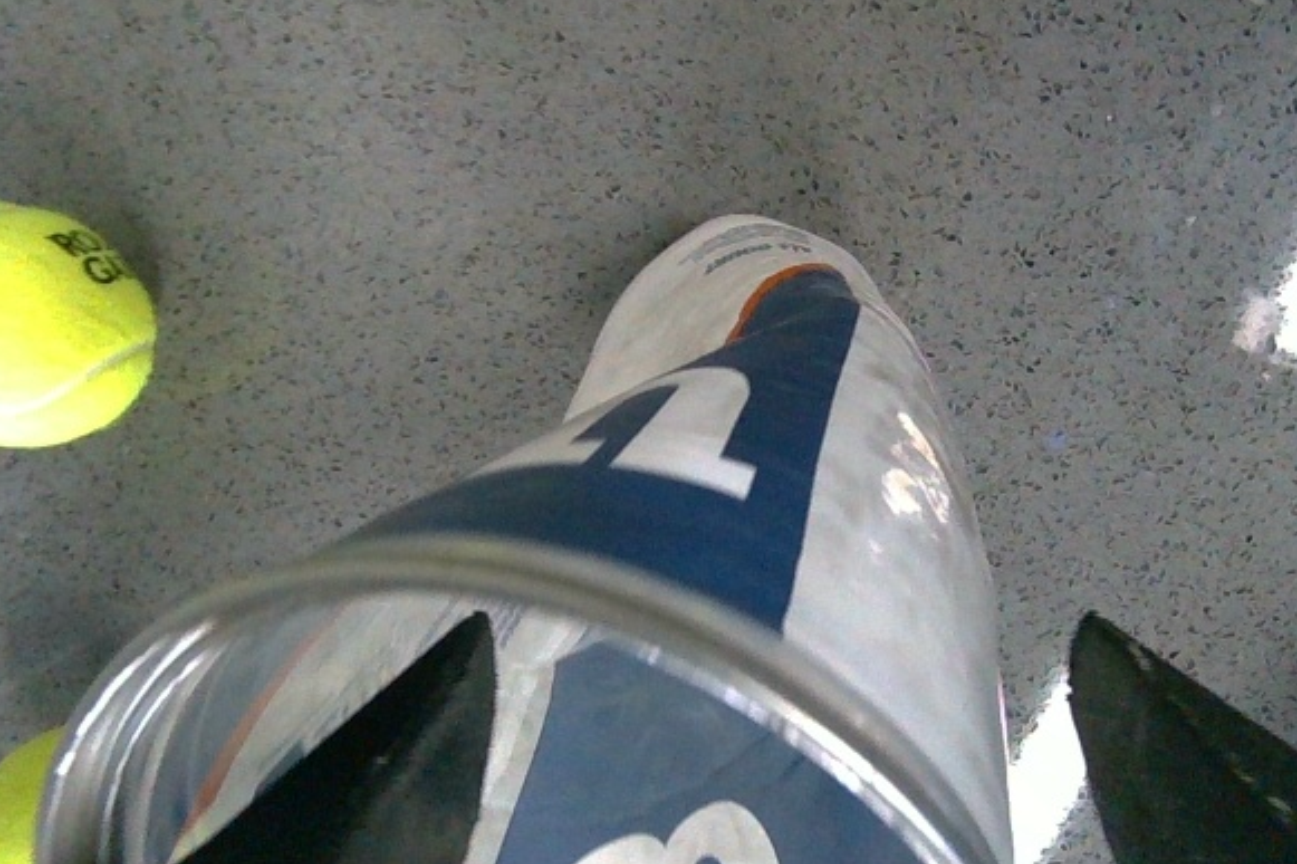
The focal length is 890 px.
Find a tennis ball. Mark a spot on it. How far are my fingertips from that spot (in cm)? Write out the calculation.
Where the fingertips would meet: at (771, 654), depth ≈ 10.2 cm
Tennis ball: at (65, 313), depth ≈ 23.6 cm
Forward = object depth - fingertip depth = 23.6 - 10.2 = 13.4 cm
Right of the fingertips ≈ -17.7 cm
Down from the fingertips ≈ -6.2 cm
Distance = sqrt(forward^2 + right^2 + down^2) = sqrt(13.4^2 + (-17.7)^2 + (-6.2)^2) = 23.0 cm
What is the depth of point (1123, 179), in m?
0.237
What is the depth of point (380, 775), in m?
0.073
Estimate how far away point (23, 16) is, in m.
0.261
